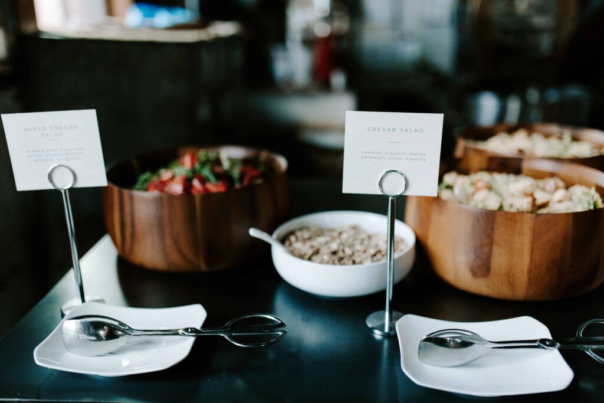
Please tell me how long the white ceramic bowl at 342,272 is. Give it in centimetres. 17.7 cm
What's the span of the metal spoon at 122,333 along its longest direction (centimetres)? 24.9 cm
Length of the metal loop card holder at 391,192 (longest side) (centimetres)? 19.6 cm
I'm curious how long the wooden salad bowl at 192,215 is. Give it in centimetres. 24.9 cm
